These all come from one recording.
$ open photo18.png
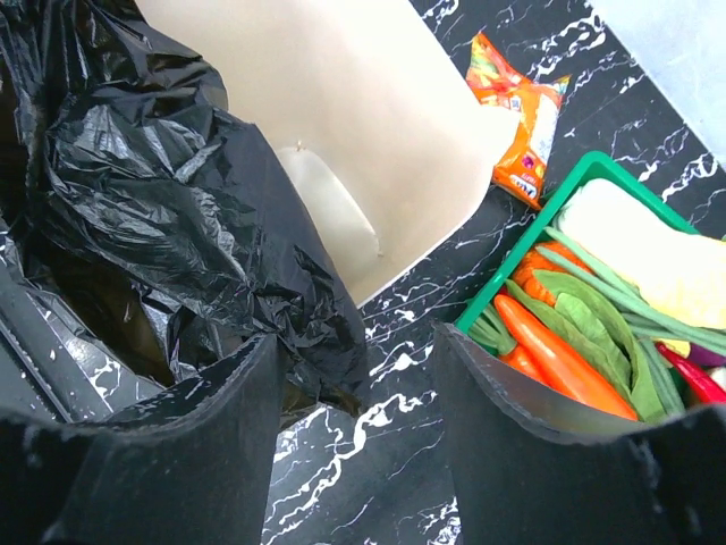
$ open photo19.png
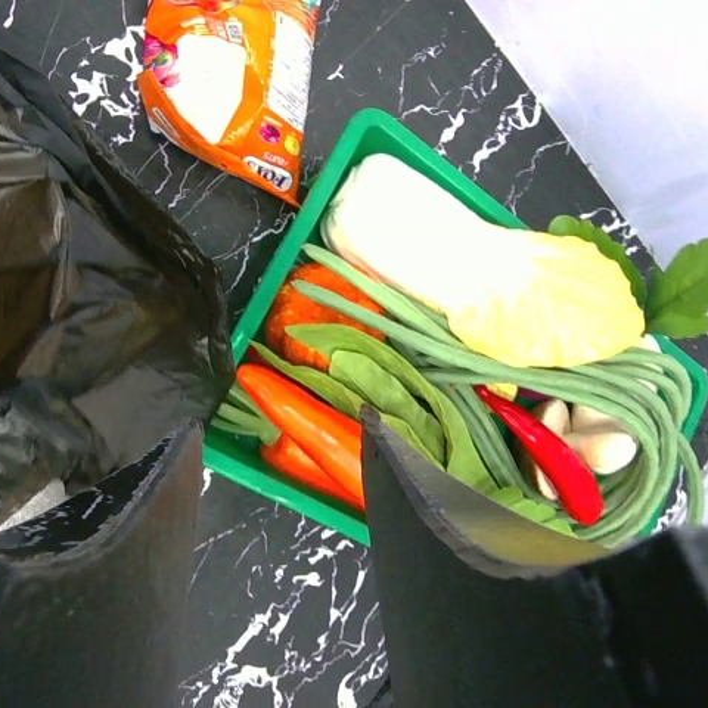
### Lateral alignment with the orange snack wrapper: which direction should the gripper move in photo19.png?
left

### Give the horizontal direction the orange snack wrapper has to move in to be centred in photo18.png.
left

